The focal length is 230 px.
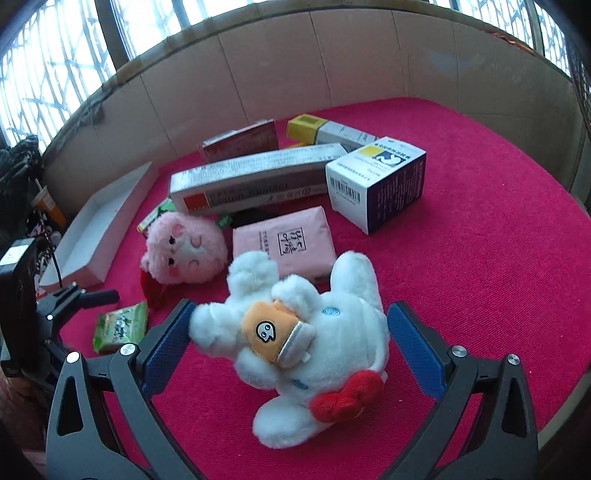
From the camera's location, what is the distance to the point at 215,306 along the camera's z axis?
0.312 ft

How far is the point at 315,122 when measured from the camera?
0.793ft

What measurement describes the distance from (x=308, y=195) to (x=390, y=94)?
42.8cm

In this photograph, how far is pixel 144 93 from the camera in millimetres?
354

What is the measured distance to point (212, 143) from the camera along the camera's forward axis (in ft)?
0.644

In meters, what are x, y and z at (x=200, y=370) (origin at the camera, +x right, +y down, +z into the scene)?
(-0.067, 0.094, 0.138)

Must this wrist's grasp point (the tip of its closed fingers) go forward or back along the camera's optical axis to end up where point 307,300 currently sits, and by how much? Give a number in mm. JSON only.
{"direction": "back", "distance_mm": 33}

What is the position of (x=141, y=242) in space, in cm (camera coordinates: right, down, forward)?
(-21.7, 0.0, 27.8)

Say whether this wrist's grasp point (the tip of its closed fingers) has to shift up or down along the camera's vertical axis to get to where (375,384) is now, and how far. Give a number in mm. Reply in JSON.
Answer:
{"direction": "down", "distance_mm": 23}

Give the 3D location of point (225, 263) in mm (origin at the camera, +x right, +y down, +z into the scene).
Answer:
(-58, 18, 191)

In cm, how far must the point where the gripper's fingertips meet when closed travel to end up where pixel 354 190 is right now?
9.3

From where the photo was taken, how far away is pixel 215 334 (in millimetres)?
87

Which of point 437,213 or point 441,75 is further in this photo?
point 441,75

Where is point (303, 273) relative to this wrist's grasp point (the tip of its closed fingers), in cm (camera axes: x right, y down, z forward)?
(0.6, -1.6, 1.8)

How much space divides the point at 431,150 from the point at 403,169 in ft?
0.503

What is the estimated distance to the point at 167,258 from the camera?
6.29 inches

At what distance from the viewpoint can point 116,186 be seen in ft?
1.426

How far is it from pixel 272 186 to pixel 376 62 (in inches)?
17.36

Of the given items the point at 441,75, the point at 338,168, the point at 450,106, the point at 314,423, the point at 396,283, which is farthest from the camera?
the point at 450,106

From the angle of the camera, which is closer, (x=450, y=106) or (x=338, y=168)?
(x=338, y=168)

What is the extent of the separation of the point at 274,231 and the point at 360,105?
1.420ft

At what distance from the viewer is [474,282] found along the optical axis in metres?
0.127

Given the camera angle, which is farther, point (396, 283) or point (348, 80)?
point (348, 80)

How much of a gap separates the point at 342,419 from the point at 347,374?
21mm

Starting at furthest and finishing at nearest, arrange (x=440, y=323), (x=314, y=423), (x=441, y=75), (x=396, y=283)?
(x=441, y=75) > (x=396, y=283) > (x=440, y=323) > (x=314, y=423)

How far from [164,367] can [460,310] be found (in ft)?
0.561

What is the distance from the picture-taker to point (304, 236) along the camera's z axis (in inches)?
6.10
